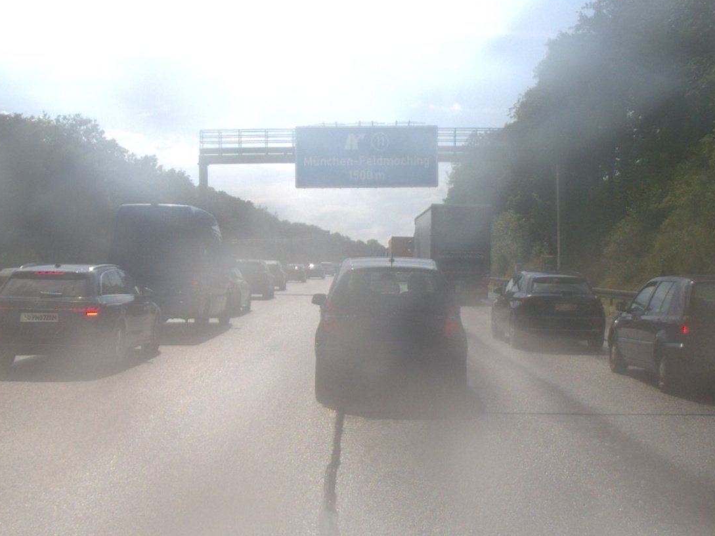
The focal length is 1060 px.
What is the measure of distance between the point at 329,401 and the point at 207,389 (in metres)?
1.86

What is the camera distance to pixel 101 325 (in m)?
14.6

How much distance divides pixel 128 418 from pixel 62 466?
254 cm

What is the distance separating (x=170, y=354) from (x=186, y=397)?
5585 millimetres

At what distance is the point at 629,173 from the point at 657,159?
5695mm

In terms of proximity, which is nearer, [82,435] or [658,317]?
[82,435]

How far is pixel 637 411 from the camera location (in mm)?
11277

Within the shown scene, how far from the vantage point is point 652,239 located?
48.8m

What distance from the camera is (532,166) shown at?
6902cm

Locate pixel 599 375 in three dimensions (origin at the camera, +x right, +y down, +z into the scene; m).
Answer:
(3.45, 1.46, 14.94)

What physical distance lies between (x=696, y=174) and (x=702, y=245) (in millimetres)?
12491

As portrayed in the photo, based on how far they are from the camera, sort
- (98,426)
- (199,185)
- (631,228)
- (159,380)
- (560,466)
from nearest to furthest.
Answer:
(560,466) → (98,426) → (159,380) → (631,228) → (199,185)

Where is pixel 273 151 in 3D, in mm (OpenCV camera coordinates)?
(-4716, -6237, 59900)

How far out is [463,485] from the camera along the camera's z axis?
739 cm

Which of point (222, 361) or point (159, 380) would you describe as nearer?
point (159, 380)

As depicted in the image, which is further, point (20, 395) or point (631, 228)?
point (631, 228)

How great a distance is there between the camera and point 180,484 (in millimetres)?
7405

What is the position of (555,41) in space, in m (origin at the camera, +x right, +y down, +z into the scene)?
(11.23, -12.31, 59.84)

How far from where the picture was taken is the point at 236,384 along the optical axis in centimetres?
1347

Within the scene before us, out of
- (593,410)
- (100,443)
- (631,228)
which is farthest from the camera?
(631,228)

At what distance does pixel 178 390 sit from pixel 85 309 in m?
2.45

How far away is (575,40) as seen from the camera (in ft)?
194

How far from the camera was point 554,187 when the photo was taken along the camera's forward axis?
69083mm
